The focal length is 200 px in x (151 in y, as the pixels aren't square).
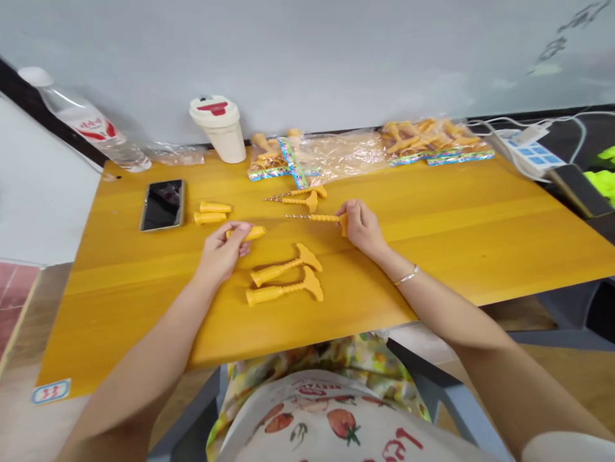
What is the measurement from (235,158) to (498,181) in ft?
2.07

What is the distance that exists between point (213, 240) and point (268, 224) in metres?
0.13

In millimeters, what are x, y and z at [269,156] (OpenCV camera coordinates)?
(-86, -221, 446)

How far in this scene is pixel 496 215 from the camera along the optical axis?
0.45 m

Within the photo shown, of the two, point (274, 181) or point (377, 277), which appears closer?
point (377, 277)

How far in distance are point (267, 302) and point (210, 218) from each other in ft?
0.75

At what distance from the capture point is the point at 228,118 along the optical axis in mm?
367

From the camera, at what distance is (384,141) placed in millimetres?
537

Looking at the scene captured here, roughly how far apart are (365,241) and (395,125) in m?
0.47

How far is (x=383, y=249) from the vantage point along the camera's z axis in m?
0.31

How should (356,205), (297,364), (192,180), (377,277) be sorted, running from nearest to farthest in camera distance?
(356,205), (377,277), (297,364), (192,180)

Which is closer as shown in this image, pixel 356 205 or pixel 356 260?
pixel 356 205

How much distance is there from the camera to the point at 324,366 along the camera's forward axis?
1.409ft

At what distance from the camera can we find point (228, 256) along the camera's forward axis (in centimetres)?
28.7

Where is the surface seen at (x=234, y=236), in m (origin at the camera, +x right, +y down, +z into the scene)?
(-0.107, 0.011, 0.291)

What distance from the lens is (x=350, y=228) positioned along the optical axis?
31.1cm

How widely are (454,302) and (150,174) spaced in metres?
0.67

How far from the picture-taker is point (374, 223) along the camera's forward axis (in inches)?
12.33

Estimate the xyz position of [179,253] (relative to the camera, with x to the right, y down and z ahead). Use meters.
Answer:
(-0.228, 0.052, 0.351)

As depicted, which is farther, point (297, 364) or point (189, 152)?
point (189, 152)

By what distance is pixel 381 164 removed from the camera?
50.6cm

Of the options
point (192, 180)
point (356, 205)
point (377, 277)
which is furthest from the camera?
point (192, 180)

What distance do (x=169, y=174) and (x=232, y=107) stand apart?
0.811ft
